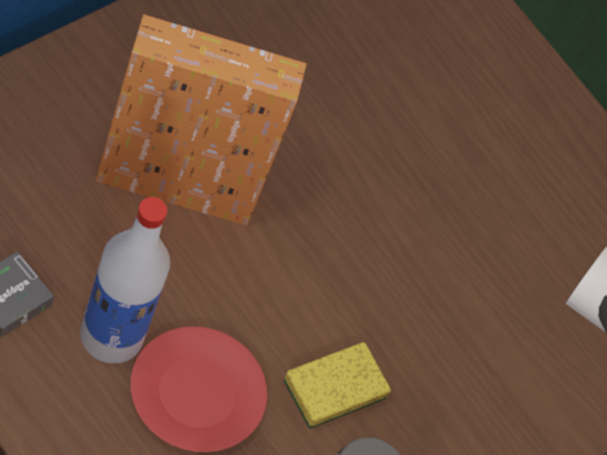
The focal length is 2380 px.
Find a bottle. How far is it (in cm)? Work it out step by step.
Location: (127, 287)
Opposite edges: (98, 269), (161, 290)
Span in the image = sqrt((161 - 98)**2 + (290 - 269)**2) = 66 px
Real span ~ 7.4 cm
Depth = focal length * real span / span in the image = 2380 * 7.4 / 66 = 266.8 cm
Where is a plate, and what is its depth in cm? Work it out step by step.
Location: (198, 389)
Opposite edges: (131, 389), (266, 389)
Span in the image = 266 - 131 = 135 px
Real span ~ 16.1 cm
Depth = focal length * real span / span in the image = 2380 * 16.1 / 135 = 283.8 cm
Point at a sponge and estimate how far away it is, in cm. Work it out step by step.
Location: (337, 385)
Opposite edges: (294, 401), (378, 368)
Span in the image = sqrt((378 - 294)**2 + (401 - 368)**2) = 90 px
Real span ~ 11.1 cm
Depth = focal length * real span / span in the image = 2380 * 11.1 / 90 = 293.5 cm
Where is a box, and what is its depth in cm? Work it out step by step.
Location: (199, 119)
Opposite edges: (119, 97), (278, 145)
Span in the image = sqrt((278 - 119)**2 + (145 - 97)**2) = 166 px
Real span ~ 19.2 cm
Depth = focal length * real span / span in the image = 2380 * 19.2 / 166 = 275.3 cm
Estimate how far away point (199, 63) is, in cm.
268.2
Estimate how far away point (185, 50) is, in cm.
268.6
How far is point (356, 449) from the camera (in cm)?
270.0
